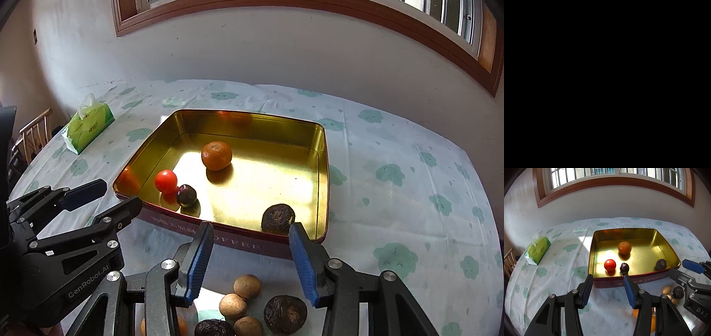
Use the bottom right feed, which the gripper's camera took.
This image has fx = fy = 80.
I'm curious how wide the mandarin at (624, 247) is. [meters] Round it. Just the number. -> 0.04
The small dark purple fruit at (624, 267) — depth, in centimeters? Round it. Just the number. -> 19
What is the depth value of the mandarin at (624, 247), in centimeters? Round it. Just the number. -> 22
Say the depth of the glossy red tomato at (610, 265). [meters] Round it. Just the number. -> 0.19
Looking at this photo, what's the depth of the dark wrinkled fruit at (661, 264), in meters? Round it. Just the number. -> 0.18
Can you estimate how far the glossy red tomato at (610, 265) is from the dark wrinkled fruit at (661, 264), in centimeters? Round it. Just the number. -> 14
